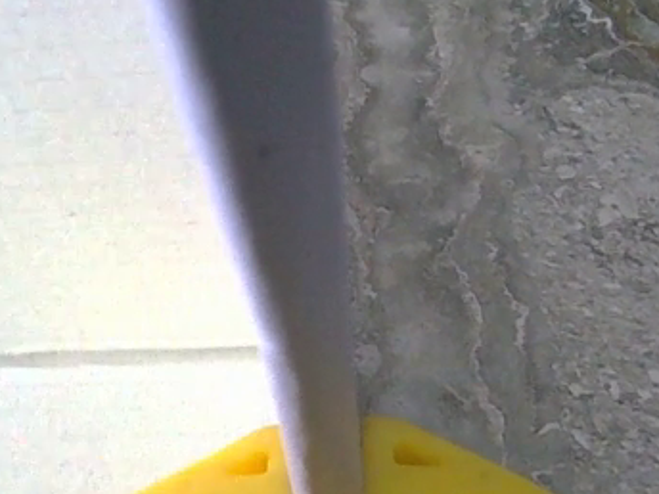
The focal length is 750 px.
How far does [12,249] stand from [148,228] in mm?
24

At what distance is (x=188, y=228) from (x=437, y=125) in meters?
0.067

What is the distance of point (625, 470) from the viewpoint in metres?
0.115

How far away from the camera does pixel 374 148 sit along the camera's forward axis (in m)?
0.160

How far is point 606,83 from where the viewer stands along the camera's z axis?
6.51 inches

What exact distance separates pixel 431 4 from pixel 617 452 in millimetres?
119

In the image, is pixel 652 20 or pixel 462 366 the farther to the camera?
pixel 652 20

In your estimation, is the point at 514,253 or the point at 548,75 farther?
the point at 548,75

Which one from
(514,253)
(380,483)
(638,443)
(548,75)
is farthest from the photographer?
(548,75)

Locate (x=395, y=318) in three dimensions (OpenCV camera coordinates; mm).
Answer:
(12, 12, 134)

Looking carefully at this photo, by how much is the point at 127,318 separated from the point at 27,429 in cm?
2.4

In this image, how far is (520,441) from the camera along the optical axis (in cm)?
11.9

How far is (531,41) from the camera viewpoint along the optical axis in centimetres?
17.6

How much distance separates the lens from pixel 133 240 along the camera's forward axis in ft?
0.399

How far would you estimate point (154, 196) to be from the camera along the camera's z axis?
0.380 ft

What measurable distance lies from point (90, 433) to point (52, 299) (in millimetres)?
24

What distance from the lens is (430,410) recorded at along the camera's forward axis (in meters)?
0.124

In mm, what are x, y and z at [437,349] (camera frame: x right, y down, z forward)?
(18, 17, 130)

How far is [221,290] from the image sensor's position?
12.8cm

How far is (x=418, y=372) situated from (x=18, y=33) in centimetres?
8.1

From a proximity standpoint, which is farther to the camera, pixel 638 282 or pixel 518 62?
pixel 518 62

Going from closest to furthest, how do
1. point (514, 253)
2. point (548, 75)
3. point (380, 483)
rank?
1. point (380, 483)
2. point (514, 253)
3. point (548, 75)

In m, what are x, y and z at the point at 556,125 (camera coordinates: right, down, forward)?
(0.049, -0.026, 0.159)
